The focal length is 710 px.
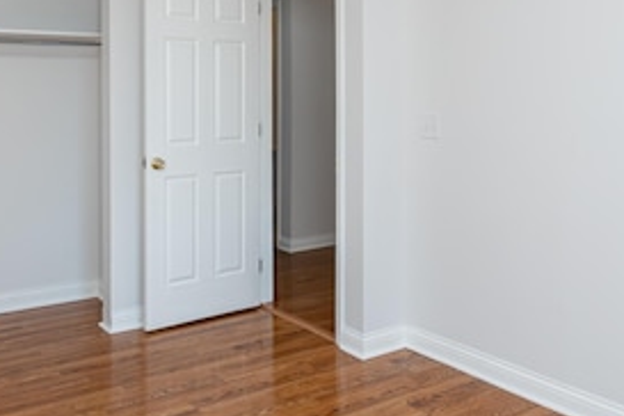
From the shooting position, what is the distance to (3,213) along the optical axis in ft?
13.8

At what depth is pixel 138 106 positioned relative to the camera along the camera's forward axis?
3.98 meters

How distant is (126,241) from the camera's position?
13.2 ft

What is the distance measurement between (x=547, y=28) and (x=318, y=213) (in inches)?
140

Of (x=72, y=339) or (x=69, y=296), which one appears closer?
(x=72, y=339)

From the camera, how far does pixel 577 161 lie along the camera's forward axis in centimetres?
299

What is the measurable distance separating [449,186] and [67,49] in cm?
252

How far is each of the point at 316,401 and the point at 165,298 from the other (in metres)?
1.23

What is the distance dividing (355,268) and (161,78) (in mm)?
1475

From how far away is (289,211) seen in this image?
6142mm

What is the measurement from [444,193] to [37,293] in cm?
259

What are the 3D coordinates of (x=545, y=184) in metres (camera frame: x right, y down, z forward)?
(0.99, -0.12, 3.12)

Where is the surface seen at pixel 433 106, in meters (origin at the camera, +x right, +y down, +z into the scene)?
(0.60, -0.52, 3.58)

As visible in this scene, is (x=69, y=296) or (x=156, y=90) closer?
(x=156, y=90)

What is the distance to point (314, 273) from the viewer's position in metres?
5.42

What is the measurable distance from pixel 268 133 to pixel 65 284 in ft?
5.36

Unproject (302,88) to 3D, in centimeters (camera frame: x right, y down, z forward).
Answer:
(-9, -105, 607)

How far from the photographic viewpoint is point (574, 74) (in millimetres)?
2946

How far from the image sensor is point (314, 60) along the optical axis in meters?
6.11

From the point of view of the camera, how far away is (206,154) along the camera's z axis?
4077 millimetres
